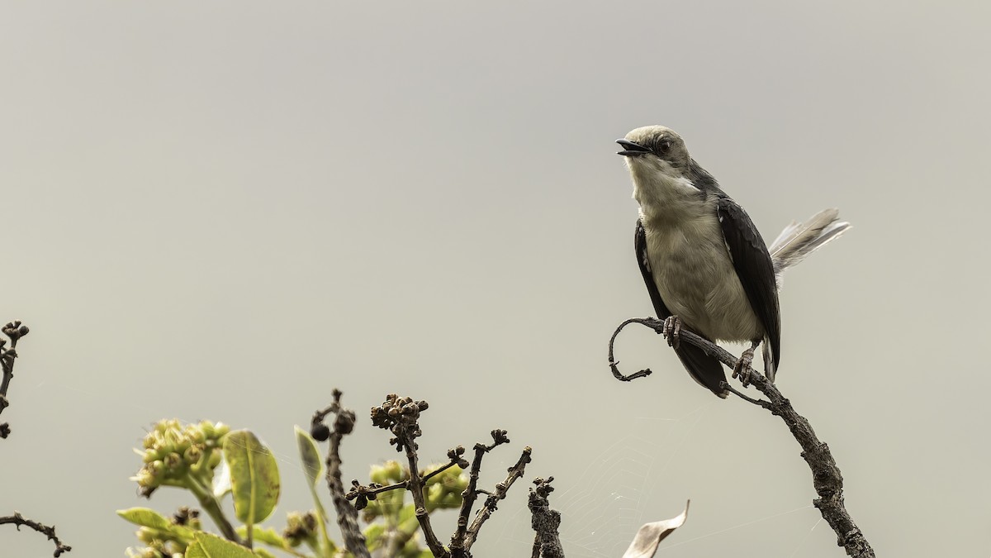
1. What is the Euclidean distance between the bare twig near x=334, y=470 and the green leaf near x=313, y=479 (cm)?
Somewhere around 3.9 centimetres.
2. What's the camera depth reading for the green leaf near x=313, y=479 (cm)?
Around 45.3 centimetres.
